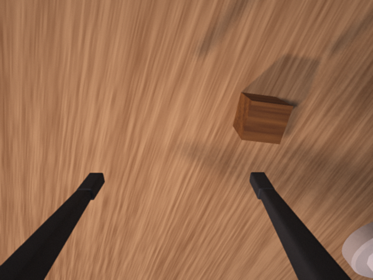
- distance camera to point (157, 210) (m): 0.24
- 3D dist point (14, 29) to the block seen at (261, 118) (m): 0.21
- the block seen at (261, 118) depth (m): 0.16
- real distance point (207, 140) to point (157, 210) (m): 0.11
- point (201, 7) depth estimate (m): 0.16
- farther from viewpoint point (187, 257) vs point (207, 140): point (187, 257)
